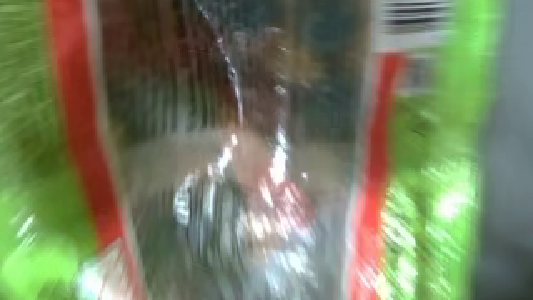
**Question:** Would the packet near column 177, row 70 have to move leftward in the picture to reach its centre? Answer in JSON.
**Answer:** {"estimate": "no"}

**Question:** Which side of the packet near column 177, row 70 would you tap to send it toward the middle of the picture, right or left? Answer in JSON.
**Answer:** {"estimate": "left"}

